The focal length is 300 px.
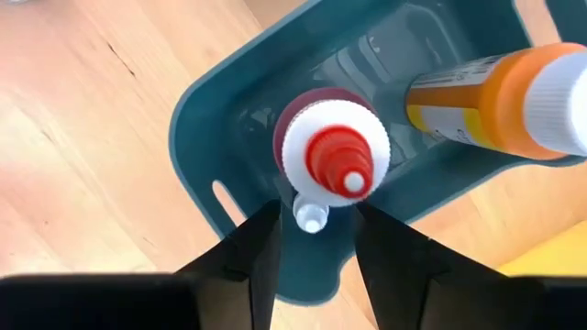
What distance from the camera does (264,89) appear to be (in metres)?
0.160

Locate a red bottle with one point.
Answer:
[335, 150]

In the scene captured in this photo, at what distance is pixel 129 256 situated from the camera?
189 mm

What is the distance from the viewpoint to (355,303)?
7.62 inches

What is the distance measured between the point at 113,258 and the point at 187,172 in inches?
4.70

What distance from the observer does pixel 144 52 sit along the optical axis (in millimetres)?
163

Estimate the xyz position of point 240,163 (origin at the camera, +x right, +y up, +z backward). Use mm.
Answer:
(-29, 0, -166)

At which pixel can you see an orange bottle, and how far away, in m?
(496, 101), 0.092 m

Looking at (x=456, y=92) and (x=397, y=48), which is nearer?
(x=456, y=92)

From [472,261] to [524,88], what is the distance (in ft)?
0.177

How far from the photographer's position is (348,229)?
0.514ft

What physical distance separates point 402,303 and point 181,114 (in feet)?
0.305

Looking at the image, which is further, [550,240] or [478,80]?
[550,240]

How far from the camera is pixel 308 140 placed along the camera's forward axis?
71 mm

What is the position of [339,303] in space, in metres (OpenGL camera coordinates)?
(0.031, -0.092, -0.194)

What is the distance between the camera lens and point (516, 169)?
0.173 metres

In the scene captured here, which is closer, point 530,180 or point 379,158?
point 379,158

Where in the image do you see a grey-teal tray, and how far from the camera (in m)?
(220, 119), 0.152 m

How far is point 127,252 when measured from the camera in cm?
18.9

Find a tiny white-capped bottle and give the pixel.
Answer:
[310, 217]

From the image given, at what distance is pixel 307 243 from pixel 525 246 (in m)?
0.140
